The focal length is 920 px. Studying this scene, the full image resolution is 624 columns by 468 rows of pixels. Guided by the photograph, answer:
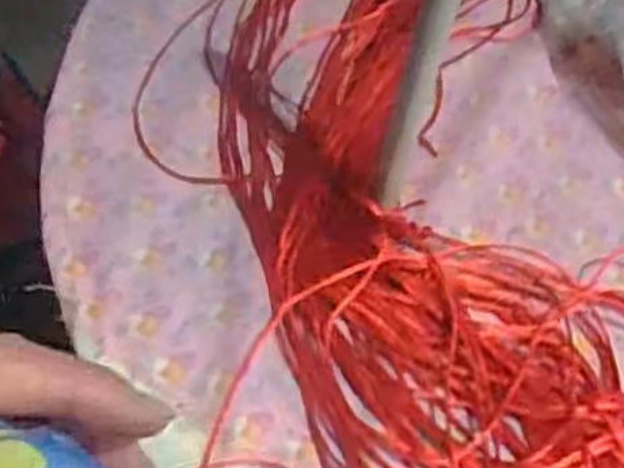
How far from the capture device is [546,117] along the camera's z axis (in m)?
0.548

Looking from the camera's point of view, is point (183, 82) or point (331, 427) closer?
point (331, 427)

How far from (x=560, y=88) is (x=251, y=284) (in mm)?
233

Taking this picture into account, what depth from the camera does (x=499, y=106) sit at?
1.804ft

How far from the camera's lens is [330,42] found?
57.6 cm

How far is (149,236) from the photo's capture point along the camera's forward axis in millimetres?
487

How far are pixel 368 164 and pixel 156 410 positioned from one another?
0.257 m

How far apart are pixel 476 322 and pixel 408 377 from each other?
1.79 inches

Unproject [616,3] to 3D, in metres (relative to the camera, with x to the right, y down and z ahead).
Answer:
(0.191, -0.144, 0.559)

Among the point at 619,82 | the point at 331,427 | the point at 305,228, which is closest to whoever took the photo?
the point at 331,427

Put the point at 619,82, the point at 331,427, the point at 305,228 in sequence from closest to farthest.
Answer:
the point at 331,427
the point at 305,228
the point at 619,82

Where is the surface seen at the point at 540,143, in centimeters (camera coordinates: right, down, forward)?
(13.7, -5.4, 54.1)

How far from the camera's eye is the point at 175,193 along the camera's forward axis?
50.6 cm

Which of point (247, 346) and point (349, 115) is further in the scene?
point (349, 115)

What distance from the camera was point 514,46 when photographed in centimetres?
58.6

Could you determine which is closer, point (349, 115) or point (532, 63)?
point (349, 115)

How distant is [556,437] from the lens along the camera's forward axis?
41.7 centimetres

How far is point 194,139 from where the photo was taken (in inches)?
20.91

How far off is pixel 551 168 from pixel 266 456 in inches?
9.36

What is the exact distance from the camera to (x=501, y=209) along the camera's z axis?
1.672ft

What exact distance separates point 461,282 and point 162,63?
240mm

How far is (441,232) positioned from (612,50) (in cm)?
16.7

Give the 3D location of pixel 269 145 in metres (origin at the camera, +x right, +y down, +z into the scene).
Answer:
(-0.024, -0.051, 0.524)
